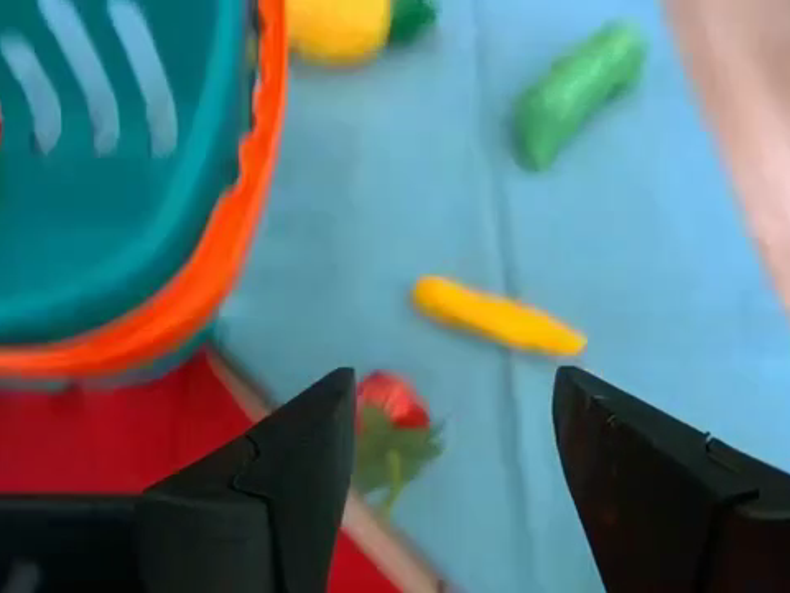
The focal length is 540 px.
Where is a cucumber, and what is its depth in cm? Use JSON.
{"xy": [575, 94], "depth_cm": 23.6}
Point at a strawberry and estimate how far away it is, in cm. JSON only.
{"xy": [387, 412], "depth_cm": 16.8}
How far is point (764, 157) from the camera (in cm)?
26.0
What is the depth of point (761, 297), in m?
0.22
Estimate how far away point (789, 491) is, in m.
0.06
